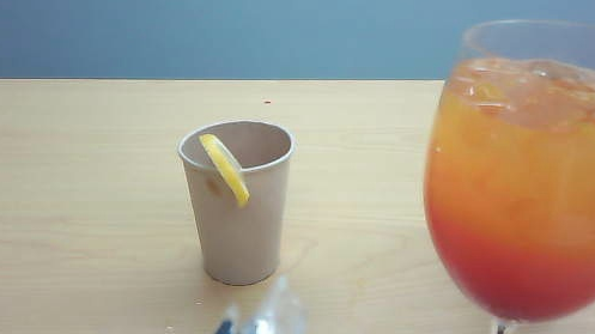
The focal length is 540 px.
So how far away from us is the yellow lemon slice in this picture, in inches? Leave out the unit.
11.9
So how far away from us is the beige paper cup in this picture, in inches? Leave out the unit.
13.3
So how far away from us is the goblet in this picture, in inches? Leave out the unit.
6.3
